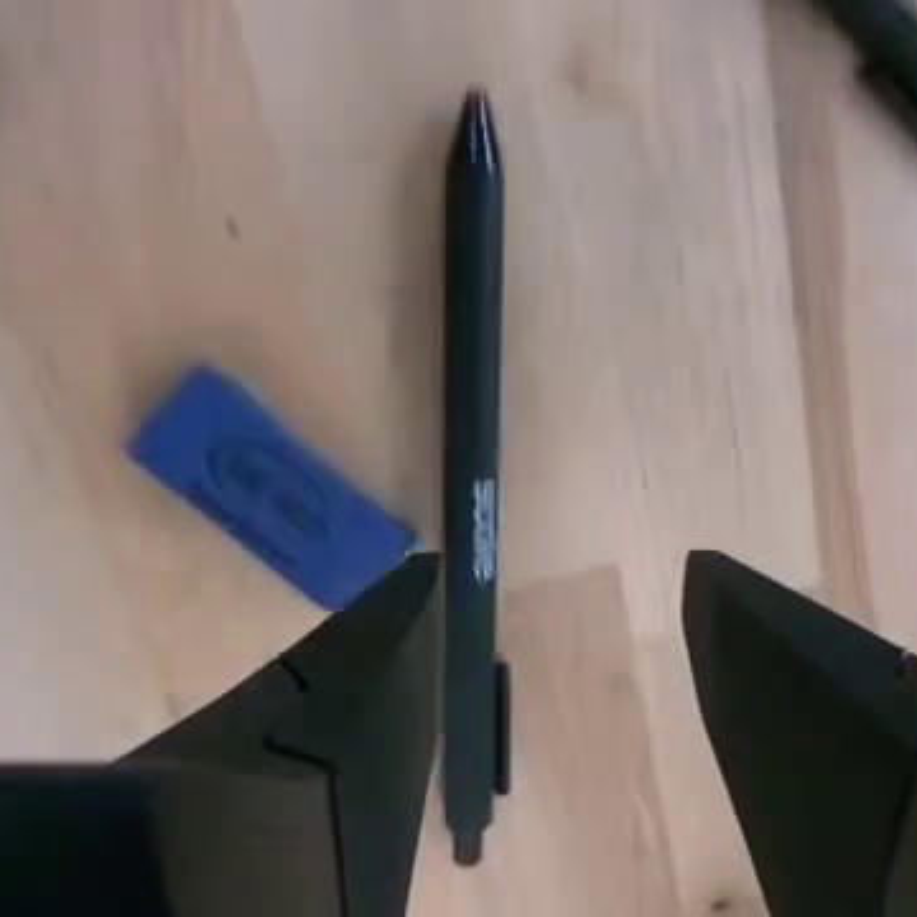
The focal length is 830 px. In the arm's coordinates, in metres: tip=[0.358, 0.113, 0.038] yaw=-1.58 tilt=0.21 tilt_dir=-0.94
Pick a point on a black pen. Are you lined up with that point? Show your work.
Black pen: pixel (472, 459)
Spot straight below the gripper: (515, 498)
Gap right in the picture ≈ -0.008 m
Gap up in the picture ≈ 0.009 m
Picture right, in the arm's axes = (cos(yaw), sin(yaw)) = (cos(-1.58), sin(-1.58)) = (-0.009, -1.000)
Picture up, in the arm's axes = (-sin(yaw), cos(yaw)) = (1.000, -0.009)
Move = gap right × picture right + gap up × picture up = -0.008 × (-0.009, -1.000) + 0.009 × (1.000, -0.009) = (0.009, 0.008) m
Goal = tip + move = (0.358, 0.113) + (0.009, 0.008) = (0.367, 0.121) m
Distance to move = √(0.009² + 0.008²) = 0.012 m
Lined up (within 0.02 m)? 0.012 < 0.02, so yes
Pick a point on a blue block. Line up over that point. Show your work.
Blue block: pixel (266, 485)
Spot straight below the gripper: (515, 498)
Gap right in the picture ≈ -0.044 m
Gap up in the picture ≈ 0.007 m
Picture right, in the arm's axes = (cos(yaw), sin(yaw)) = (cos(-1.58), sin(-1.58)) = (-0.009, -1.000)
Picture up, in the arm's axes = (-sin(yaw), cos(yaw)) = (1.000, -0.009)
Move = gap right × picture right + gap up × picture up = -0.044 × (-0.009, -1.000) + 0.007 × (1.000, -0.009) = (0.007, 0.044) m
Goal = tip + move = (0.358, 0.113) + (0.007, 0.044) = (0.365, 0.157) m
Distance to move = √(0.007² + 0.044²) = 0.045 m
Already lined up (within 0.02 m)? 0.045 ≥ 0.02, so no
